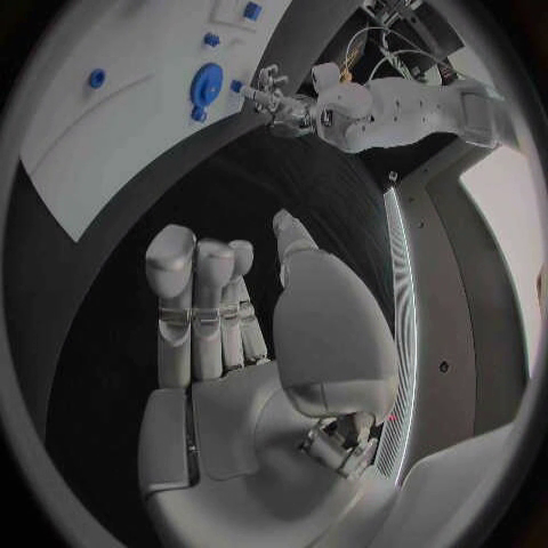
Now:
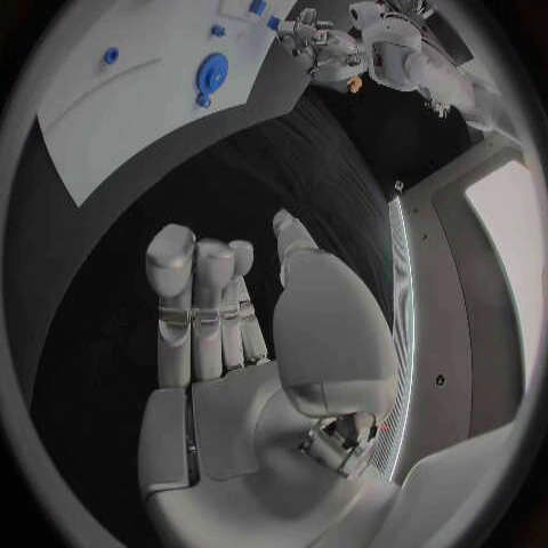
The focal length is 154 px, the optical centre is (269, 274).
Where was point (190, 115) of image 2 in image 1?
[186, 131]
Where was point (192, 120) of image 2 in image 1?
[188, 135]
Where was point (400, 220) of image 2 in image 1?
[395, 210]
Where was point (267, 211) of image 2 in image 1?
[267, 213]
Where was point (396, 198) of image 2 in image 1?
[391, 188]
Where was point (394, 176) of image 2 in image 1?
[388, 167]
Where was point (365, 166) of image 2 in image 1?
[359, 160]
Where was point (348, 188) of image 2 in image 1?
[344, 185]
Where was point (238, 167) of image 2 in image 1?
[234, 174]
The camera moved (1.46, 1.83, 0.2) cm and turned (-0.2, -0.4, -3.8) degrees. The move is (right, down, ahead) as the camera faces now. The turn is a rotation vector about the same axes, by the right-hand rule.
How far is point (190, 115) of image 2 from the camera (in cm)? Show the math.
Same point in image 1: (186, 131)
Lens distortion: too large to triangulate
Estimated depth ≈ 19.1 cm
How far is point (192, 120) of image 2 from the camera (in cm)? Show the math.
Same point in image 1: (188, 135)
Lens distortion: too large to triangulate
Estimated depth ≈ 20.4 cm
